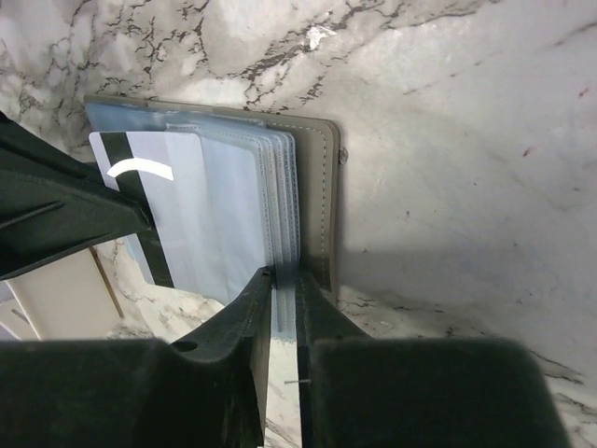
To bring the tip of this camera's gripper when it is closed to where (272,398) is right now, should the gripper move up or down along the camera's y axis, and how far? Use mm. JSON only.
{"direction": "down", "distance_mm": 87}

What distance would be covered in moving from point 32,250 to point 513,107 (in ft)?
0.672

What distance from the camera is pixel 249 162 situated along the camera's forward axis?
0.129m

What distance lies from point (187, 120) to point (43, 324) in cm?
21.7

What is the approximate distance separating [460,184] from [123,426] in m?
0.100

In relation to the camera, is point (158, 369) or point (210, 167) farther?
point (210, 167)

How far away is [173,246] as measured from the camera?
0.181 m

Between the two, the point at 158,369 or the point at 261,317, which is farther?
the point at 261,317

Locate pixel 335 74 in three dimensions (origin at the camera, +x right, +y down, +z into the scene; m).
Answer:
(0.011, -0.048, 0.114)

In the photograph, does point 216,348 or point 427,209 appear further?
point 427,209

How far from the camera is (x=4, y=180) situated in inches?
6.07

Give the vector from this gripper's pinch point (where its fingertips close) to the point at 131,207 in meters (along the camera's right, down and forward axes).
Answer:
(-0.072, -0.028, 0.017)

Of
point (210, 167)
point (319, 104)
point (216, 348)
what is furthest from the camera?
point (210, 167)

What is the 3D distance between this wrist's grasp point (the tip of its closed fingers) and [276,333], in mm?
36

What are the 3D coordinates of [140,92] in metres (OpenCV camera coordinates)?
(-0.079, -0.065, 0.177)

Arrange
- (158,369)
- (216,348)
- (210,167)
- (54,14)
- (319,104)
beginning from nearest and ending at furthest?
(158,369) → (216,348) → (319,104) → (210,167) → (54,14)

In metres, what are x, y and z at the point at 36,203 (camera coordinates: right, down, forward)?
(-0.118, -0.011, 0.161)

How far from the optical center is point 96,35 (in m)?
0.179

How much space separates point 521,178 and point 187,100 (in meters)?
0.133

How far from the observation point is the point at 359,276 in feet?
0.467

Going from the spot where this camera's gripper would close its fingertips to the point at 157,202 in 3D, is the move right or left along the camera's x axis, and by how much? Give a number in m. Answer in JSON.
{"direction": "left", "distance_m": 0.061}

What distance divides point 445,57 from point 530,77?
0.021 metres

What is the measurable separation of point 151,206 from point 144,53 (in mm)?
69

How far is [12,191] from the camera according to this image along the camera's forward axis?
15.7cm

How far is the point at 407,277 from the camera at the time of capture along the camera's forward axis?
0.129 meters

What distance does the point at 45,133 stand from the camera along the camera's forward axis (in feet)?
0.870

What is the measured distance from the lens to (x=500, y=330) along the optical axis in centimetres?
11.7
